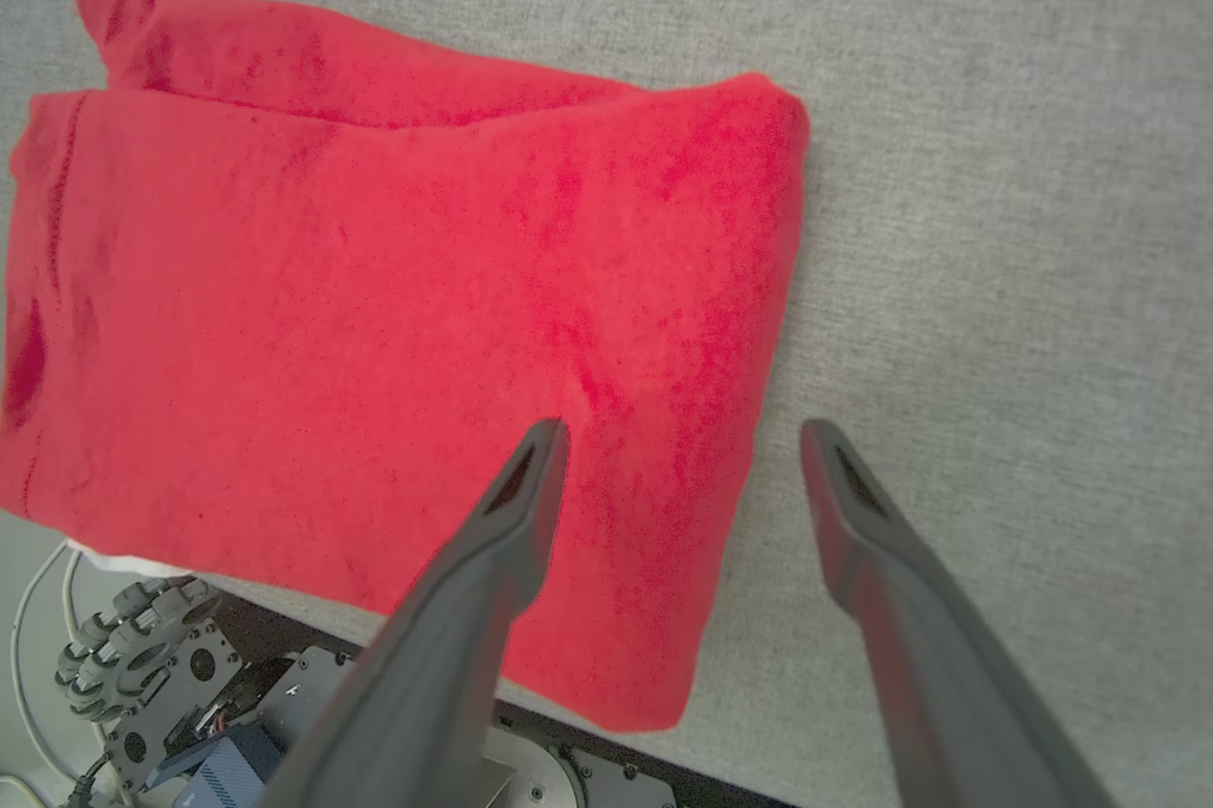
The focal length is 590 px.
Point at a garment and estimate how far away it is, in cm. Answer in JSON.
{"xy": [381, 246], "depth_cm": 15.6}
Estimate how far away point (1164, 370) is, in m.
0.136
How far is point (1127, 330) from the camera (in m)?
0.137
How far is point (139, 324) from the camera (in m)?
0.164
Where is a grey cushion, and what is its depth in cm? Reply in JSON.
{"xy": [1113, 327], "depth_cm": 13.8}
